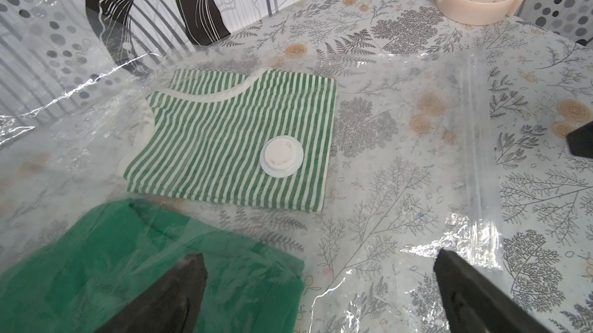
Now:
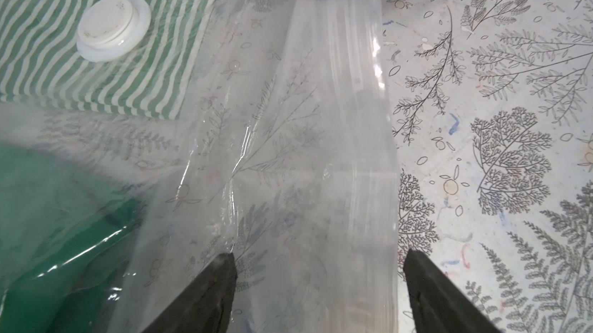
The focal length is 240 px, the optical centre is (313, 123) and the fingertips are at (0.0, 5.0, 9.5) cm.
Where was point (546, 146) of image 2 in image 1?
[556, 260]
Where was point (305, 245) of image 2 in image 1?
[394, 327]
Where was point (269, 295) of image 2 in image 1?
out of view
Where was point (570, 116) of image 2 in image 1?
[569, 238]
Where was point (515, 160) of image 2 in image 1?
[535, 270]
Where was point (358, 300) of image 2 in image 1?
out of view
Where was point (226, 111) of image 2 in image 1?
[332, 224]
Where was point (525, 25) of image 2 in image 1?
[525, 170]
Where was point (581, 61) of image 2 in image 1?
[570, 197]
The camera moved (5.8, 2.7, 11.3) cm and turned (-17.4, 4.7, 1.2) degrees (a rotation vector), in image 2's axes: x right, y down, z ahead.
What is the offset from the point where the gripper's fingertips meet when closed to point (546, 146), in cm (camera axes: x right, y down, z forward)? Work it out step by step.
Match in image 1: (556, 260)
Lens distortion: small
Corrected for the turn = (556, 260) rotated by (17.4, -4.7, -1.2) degrees = (499, 166)
Disparity in x = 499 - 546 = -47 px
Pixels from centre = 499 - 313 = 186 px
Depth = (focal length * move right - pixels from centre * move ahead) / disparity = (240 * 5.8 - 186 * 11.3) / (-47) = (1392 - 2101.8) / (-47) = -709.8 / (-47) = 15.1 cm
Right of the camera ≈ 14.7 cm
Down from the camera ≈ 1.3 cm
From the fingertips = (right, down, depth) - fingertips = (14.7, 1.3, 15.1) - (0.0, 5.0, 9.5) = (14.7, -3.7, 5.6) cm
If I closed now, would that point be between the fingertips? no
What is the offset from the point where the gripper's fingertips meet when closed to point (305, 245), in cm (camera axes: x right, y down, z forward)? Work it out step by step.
Match in image 1: (394, 327)
Lens distortion: small
Corrected for the turn = (394, 327) rotated by (17.4, -4.7, -1.2) degrees = (364, 221)
Disparity in x = 364 - 305 = 59 px
Pixels from centre = 364 - 313 = 51 px
Depth = (focal length * move right - pixels from centre * move ahead) / disparity = (240 * 5.8 - 51 * 11.3) / 59 = (1392 - 576.3) / 59 = 815.7 / 59 = 13.8 cm
Right of the camera ≈ -0.5 cm
Down from the camera ≈ 6.6 cm
From the fingertips = (right, down, depth) - fingertips = (-0.5, 6.6, 13.8) - (0.0, 5.0, 9.5) = (-0.5, 1.6, 4.3) cm
If I closed now, would that point be between the fingertips? no
